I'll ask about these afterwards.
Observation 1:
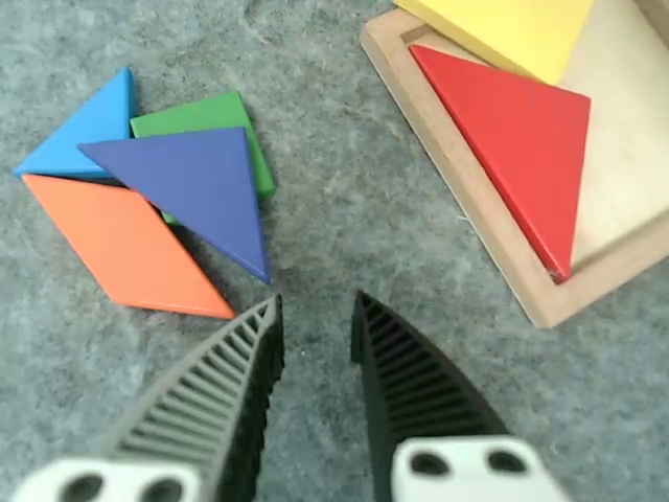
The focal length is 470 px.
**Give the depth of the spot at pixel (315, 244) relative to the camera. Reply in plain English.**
Measured from the camera, the spot at pixel (315, 244) is 145 mm away.

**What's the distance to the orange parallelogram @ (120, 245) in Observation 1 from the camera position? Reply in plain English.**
The estimated depth of the orange parallelogram @ (120, 245) in Observation 1 from the camera is 133 mm.

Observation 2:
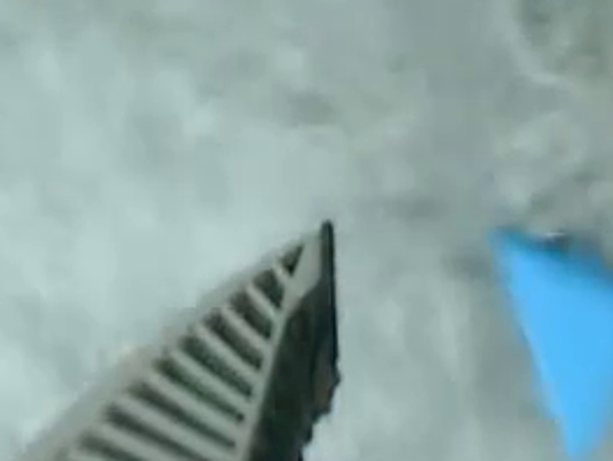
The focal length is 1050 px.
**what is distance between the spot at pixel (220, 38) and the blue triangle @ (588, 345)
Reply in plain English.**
A string stretched from the spot at pixel (220, 38) to the blue triangle @ (588, 345) would measure 79 mm.

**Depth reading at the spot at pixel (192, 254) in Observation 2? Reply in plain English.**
The scene depth at the spot at pixel (192, 254) in Observation 2 is 181 mm.

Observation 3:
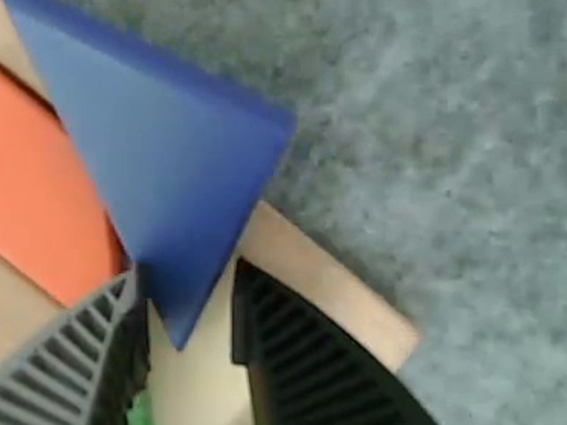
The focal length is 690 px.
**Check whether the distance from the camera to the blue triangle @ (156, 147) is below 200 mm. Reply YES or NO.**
YES

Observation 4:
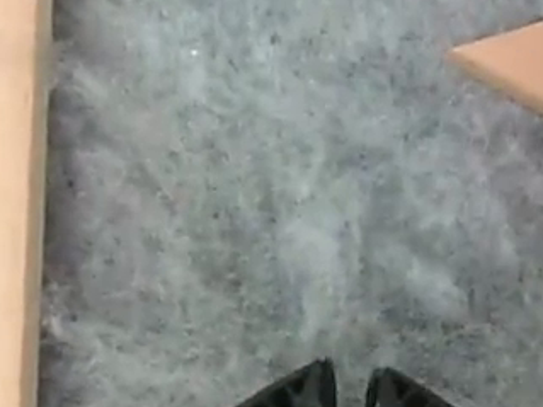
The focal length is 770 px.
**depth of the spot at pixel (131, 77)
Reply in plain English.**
From where the picture was taken, the spot at pixel (131, 77) is about 145 mm away.

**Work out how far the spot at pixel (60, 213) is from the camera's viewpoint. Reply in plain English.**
Relative to the camera, the spot at pixel (60, 213) sits at a depth of 141 mm.

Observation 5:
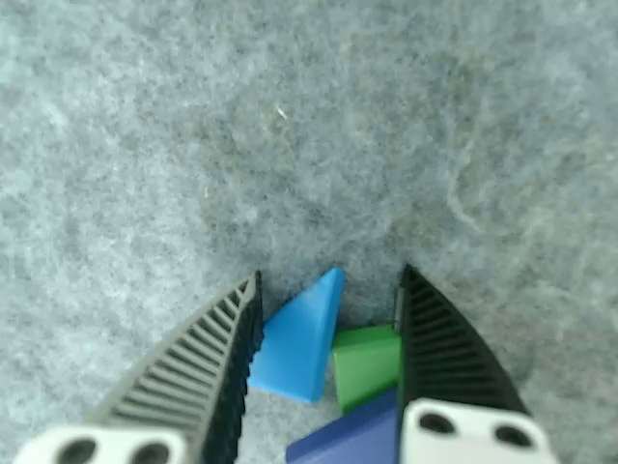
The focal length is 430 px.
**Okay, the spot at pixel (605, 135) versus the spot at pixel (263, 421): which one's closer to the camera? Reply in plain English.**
Of the spot at pixel (605, 135) and the spot at pixel (263, 421), nearest the camera position is the spot at pixel (605, 135).

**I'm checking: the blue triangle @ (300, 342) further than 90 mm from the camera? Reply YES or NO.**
YES

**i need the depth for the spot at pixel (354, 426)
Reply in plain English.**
The distance between the lens and the spot at pixel (354, 426) is 115 mm.

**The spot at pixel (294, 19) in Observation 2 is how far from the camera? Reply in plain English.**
The spot at pixel (294, 19) in Observation 2 is at a depth of 159 mm.

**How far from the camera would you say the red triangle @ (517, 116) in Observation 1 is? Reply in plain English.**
The red triangle @ (517, 116) in Observation 1 has a depth from the camera of 153 mm.

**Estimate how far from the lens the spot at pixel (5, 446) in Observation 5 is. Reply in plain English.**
The spot at pixel (5, 446) in Observation 5 appears at a camera distance of 132 mm.

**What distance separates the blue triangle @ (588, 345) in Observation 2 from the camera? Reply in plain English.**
Seen from the camera, the blue triangle @ (588, 345) in Observation 2 lies at a depth of 175 mm.

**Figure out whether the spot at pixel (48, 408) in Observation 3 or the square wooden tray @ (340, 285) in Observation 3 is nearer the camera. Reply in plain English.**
Comparing how far the square wooden tray @ (340, 285) in Observation 3 and the spot at pixel (48, 408) in Observation 3 are from the camera, the nearer is the spot at pixel (48, 408) in Observation 3.

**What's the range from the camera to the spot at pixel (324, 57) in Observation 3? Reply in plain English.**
Relative to the camera, the spot at pixel (324, 57) in Observation 3 sits at a depth of 123 mm.

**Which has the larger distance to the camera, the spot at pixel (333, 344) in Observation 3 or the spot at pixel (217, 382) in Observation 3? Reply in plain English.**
From the camera's viewpoint, the farther of the spot at pixel (333, 344) in Observation 3 and the spot at pixel (217, 382) in Observation 3 is the spot at pixel (217, 382) in Observation 3.

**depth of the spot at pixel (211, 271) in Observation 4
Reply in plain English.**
The distance from the camera to the spot at pixel (211, 271) in Observation 4 is 139 mm.

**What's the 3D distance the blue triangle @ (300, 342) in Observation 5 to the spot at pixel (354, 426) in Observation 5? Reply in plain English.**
distance from the blue triangle @ (300, 342) in Observation 5 to the spot at pixel (354, 426) in Observation 5 is roughly 26 mm

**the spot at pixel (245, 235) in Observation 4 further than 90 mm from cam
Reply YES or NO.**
YES

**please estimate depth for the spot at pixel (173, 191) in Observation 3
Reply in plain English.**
From the lens, the spot at pixel (173, 191) in Observation 3 is about 110 mm away.

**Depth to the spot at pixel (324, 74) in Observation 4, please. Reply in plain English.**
The spot at pixel (324, 74) in Observation 4 has a depth from the camera of 145 mm.

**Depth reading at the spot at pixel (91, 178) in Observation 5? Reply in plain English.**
As far as I can tell, the spot at pixel (91, 178) in Observation 5 is 107 mm from the camera.

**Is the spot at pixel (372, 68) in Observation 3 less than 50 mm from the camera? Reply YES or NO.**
NO

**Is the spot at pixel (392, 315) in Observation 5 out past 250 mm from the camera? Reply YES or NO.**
NO

